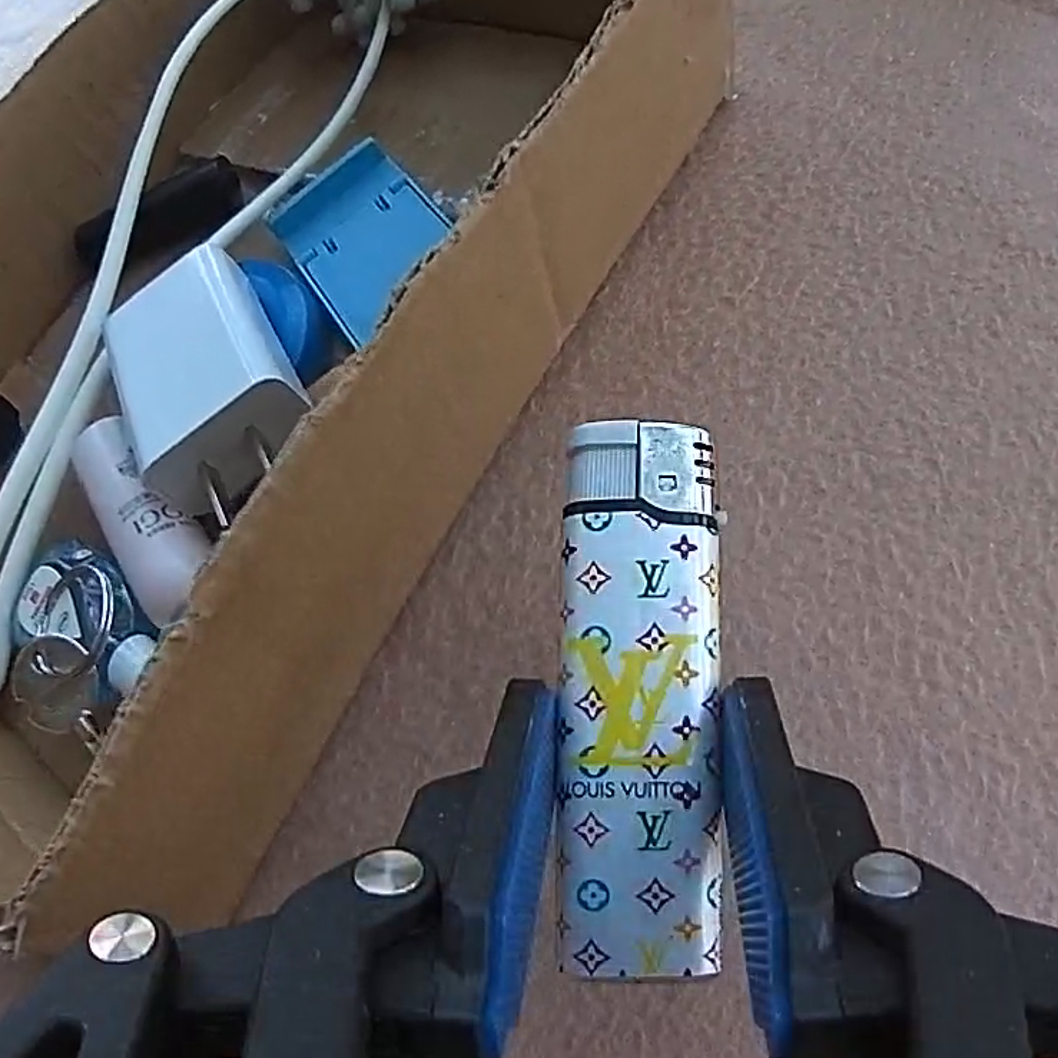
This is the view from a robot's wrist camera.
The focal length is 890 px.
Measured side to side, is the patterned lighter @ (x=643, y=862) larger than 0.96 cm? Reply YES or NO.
YES

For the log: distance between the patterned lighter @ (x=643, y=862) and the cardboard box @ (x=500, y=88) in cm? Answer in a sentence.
It comes to 20.4 cm.

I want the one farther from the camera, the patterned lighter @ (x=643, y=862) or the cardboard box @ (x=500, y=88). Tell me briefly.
The cardboard box.

